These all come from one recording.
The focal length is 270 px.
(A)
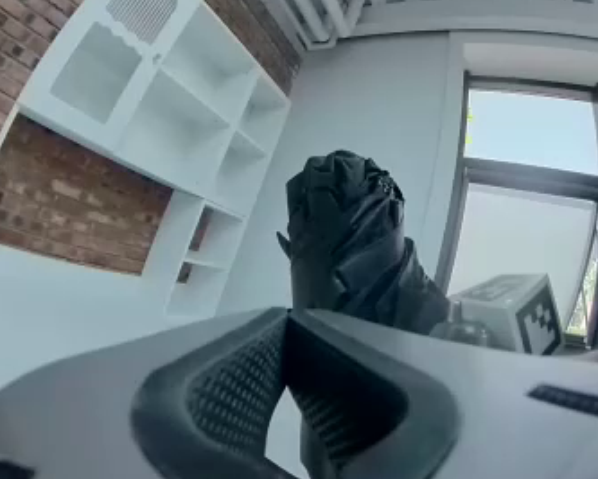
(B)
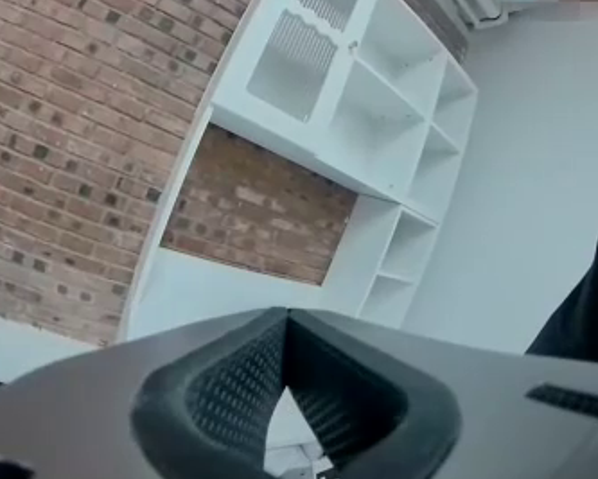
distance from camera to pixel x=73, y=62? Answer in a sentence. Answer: I'd estimate 0.54 m.
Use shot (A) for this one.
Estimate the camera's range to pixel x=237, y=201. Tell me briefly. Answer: Around 1.28 m.
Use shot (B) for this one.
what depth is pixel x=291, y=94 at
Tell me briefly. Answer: Roughly 0.61 m from the viewpoint.
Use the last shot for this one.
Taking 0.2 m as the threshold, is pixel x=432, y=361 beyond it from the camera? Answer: no
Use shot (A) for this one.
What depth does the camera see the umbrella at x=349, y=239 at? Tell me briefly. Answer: Estimated at 0.16 m.
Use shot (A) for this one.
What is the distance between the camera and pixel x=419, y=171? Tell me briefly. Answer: Somewhere near 1.27 m.
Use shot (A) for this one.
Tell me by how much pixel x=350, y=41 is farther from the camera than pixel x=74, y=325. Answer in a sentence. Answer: The gap is 0.67 m.
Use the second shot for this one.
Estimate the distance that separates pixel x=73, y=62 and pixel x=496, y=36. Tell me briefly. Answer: Around 2.14 m.
